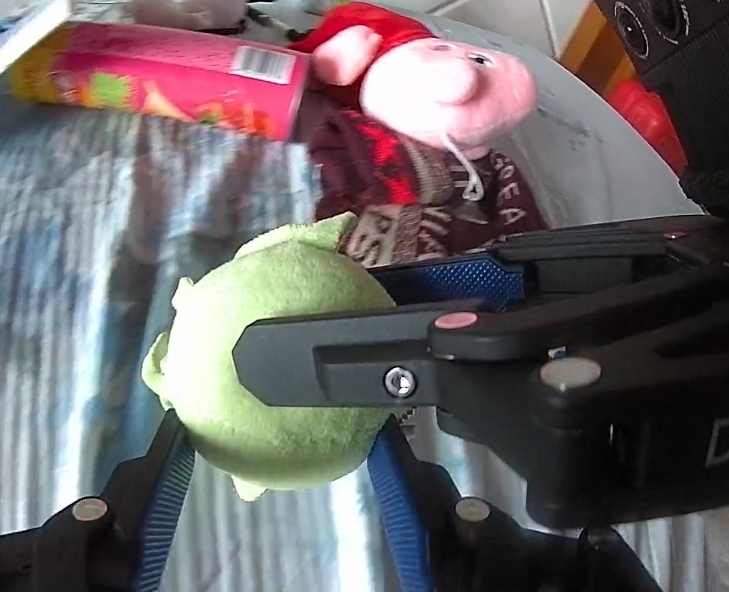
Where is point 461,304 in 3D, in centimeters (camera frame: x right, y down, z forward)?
(1.7, 0.1, 7.9)

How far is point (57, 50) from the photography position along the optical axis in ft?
0.726

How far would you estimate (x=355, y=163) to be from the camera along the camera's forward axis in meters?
0.255

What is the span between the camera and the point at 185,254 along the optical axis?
22.9 cm

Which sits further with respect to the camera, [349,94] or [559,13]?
[559,13]

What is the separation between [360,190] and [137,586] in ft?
0.745

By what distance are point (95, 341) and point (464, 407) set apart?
0.181 m

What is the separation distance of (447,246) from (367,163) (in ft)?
0.210

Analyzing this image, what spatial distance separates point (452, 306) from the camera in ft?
0.258

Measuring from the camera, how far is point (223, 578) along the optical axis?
155mm

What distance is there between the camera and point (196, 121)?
0.900 feet

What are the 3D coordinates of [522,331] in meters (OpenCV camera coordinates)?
(0.022, 0.005, 0.062)

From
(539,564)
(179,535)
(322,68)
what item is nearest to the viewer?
(539,564)

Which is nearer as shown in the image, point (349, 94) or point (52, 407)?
point (52, 407)

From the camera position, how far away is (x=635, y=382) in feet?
0.129

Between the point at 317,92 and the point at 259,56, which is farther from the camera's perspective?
the point at 317,92

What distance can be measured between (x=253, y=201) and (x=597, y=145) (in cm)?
47.1

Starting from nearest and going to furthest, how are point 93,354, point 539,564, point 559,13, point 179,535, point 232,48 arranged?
point 539,564 → point 179,535 → point 93,354 → point 232,48 → point 559,13

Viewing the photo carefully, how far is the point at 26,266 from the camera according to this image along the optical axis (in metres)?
0.196

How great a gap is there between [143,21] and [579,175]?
45.2 cm

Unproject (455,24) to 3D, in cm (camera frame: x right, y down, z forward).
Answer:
(16.0, -41.6, 61.5)

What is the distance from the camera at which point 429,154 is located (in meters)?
0.263

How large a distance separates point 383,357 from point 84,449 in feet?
0.504
